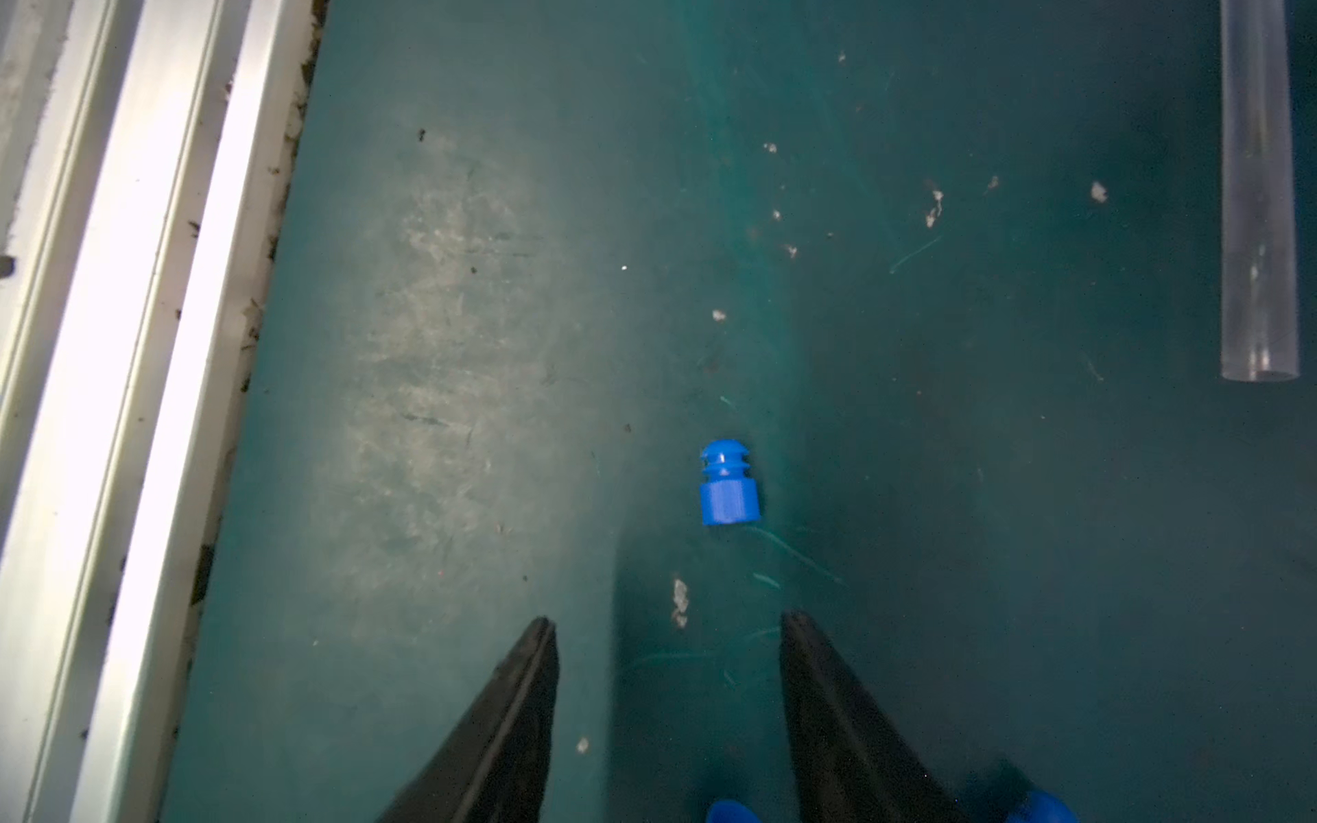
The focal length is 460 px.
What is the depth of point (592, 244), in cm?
14.3
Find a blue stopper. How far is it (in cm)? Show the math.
Position in the image: (729, 492)
Edge pixels: (701, 485), (752, 478)
Size in pixels = sqrt((752 - 701)^2 + (485 - 478)^2) = 51 px
True size: about 1.4 cm
Depth = focal length * true size / size in pixels = 460 * 1.4 / 51 = 12.6 cm
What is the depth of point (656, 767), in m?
0.126
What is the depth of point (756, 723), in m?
0.129
